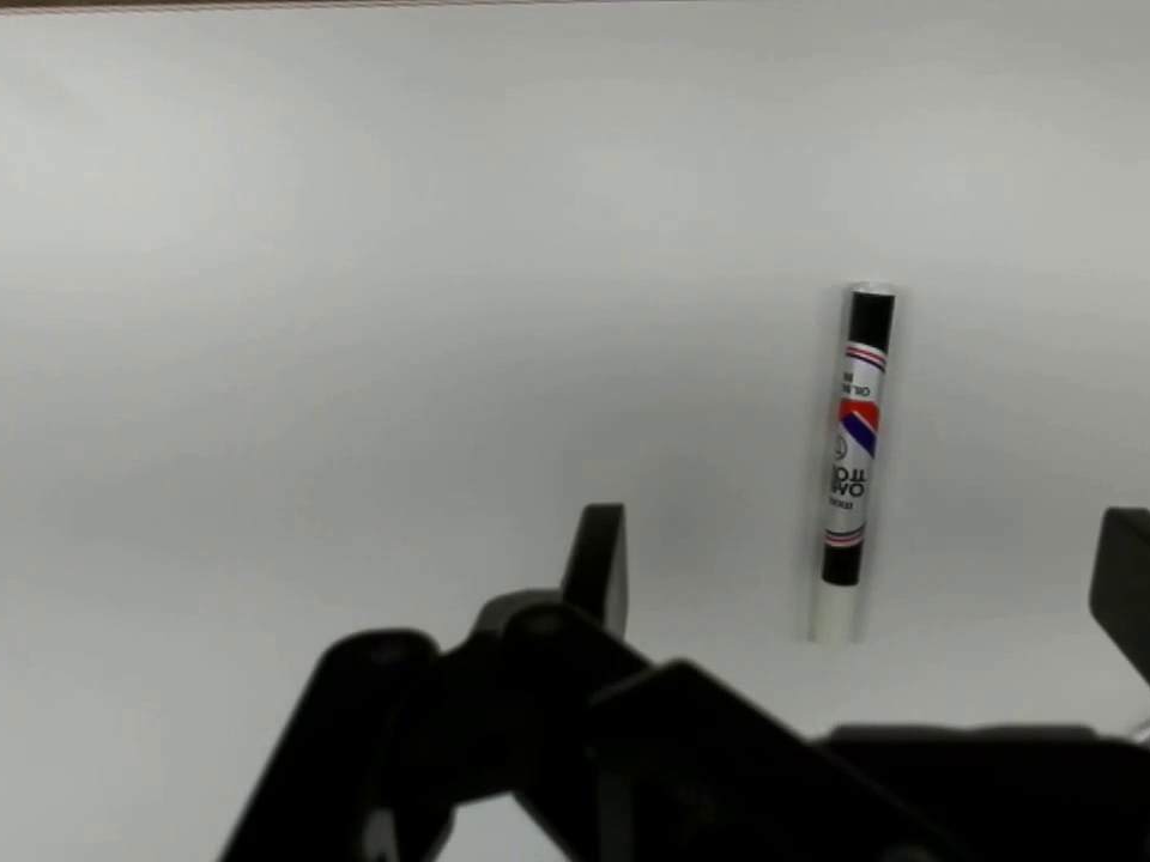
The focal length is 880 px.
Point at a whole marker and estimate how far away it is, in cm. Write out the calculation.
Position in the image: (851, 468)
Endpoints: (830, 643), (872, 289)
Size in pixels = sqrt((872 - 830)^2 + (643 - 289)^2) = 356 px
True size ≈ 14.5 cm
Distance = focal length * true size / size in pixels = 880 * 14.5 / 356 = 35.8 cm
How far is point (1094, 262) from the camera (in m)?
0.34
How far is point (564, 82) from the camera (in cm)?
32.3
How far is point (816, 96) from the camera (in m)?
0.33
